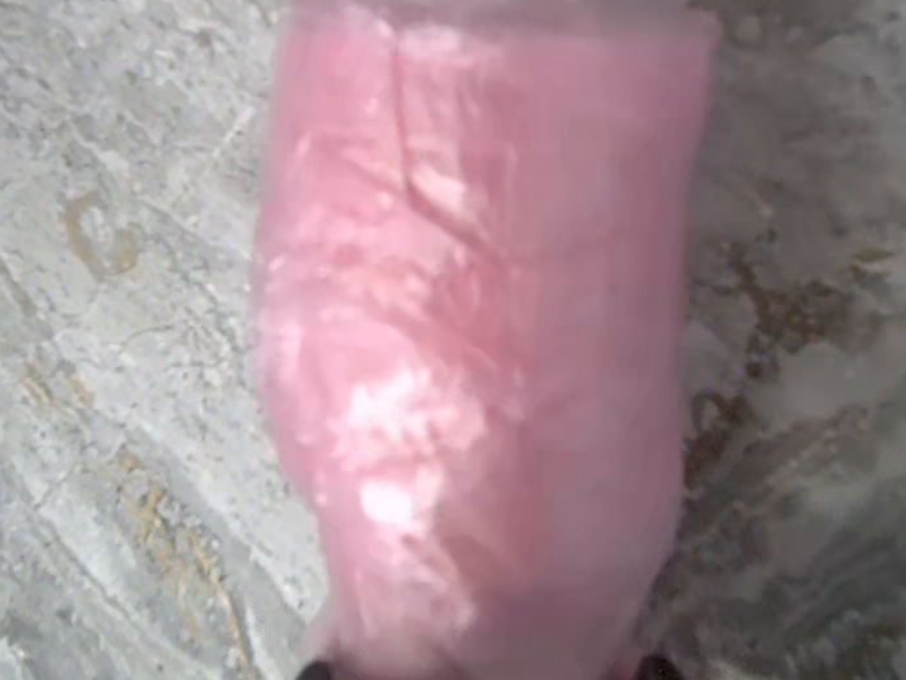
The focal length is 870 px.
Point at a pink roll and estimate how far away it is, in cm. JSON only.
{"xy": [486, 110], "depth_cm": 7.0}
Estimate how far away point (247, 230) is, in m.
0.121
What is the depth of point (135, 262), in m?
0.130
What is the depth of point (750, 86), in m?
0.091
